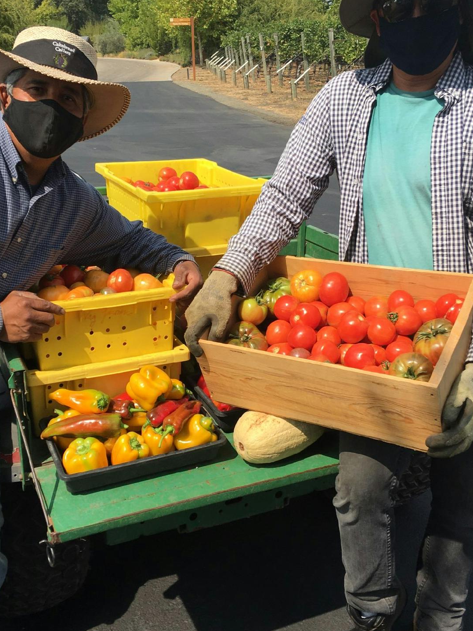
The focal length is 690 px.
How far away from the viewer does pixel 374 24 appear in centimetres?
308

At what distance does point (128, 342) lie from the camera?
311cm

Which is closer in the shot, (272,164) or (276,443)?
(276,443)

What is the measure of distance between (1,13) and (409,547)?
5544 centimetres

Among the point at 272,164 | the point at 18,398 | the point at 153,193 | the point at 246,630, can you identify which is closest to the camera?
the point at 18,398

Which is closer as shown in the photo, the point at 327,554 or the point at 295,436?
the point at 295,436

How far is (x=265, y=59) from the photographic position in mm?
36160

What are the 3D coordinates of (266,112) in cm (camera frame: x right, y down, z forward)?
(112, -762, 2609)

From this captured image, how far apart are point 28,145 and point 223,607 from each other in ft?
7.50

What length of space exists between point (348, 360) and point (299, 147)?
1046 mm

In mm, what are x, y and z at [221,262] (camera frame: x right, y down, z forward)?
(-66, -235, 3062)

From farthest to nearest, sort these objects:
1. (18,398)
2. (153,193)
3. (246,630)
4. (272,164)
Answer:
(272,164), (153,193), (246,630), (18,398)

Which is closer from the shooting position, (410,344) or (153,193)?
(410,344)

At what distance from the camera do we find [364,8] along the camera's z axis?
3009mm

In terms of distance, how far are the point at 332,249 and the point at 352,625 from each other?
2.29 m

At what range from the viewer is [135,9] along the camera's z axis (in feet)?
246

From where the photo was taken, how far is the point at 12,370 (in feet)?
8.62

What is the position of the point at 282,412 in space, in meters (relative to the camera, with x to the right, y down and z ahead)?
(0.17, 0.37, 2.65)

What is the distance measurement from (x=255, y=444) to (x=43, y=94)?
5.44ft

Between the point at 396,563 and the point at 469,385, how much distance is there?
1549 mm

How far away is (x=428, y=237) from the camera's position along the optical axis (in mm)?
2946

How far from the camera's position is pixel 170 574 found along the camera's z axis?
3.53m

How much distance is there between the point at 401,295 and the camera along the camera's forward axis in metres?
2.92
